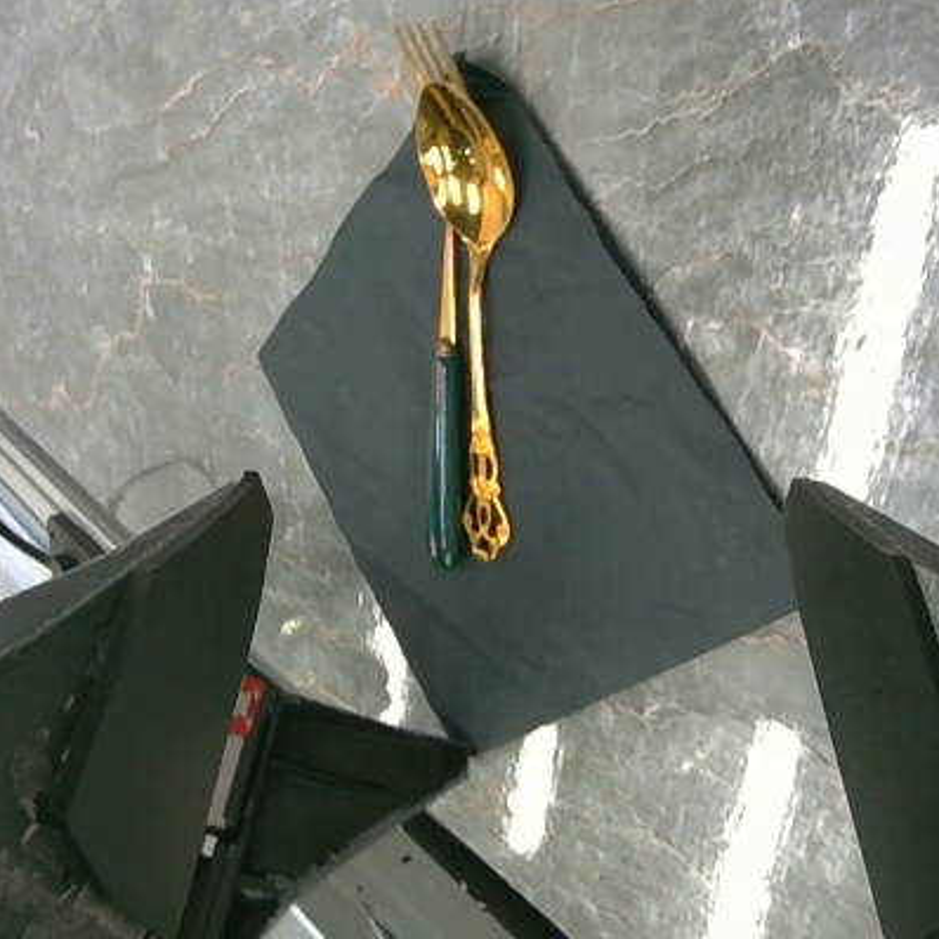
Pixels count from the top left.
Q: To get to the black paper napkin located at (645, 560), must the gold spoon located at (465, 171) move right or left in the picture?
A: Right.
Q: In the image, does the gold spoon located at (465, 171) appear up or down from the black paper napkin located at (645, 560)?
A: Up.
